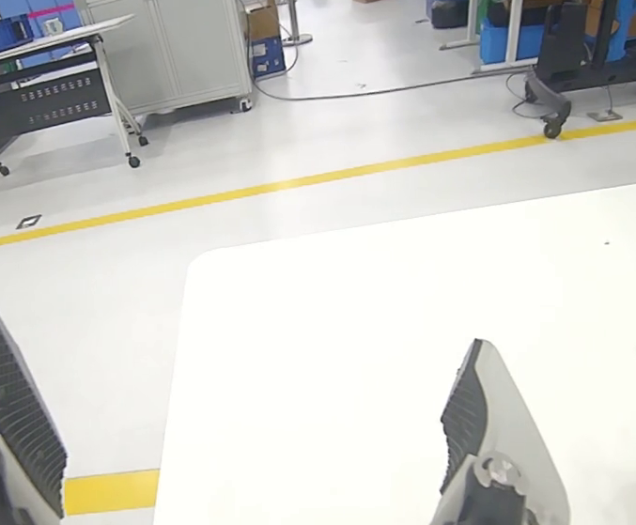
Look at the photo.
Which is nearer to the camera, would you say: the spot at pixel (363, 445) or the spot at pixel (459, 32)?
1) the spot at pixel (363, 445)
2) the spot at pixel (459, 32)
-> 1) the spot at pixel (363, 445)
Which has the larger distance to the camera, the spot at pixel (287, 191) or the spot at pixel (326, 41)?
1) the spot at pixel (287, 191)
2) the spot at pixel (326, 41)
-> 2) the spot at pixel (326, 41)
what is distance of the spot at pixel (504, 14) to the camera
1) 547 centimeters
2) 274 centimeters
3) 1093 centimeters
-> 2) 274 centimeters
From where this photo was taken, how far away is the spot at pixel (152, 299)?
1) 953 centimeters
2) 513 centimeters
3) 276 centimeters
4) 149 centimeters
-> 4) 149 centimeters
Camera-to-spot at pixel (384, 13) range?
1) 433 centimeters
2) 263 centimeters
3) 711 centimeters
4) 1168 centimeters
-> 1) 433 centimeters
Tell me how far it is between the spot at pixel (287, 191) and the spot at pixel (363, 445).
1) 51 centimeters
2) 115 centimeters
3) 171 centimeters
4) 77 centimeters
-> 3) 171 centimeters
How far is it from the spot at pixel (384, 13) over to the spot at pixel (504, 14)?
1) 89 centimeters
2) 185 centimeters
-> 2) 185 centimeters
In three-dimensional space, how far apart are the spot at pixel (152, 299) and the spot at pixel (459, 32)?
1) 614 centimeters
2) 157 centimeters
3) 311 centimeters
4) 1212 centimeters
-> 3) 311 centimeters
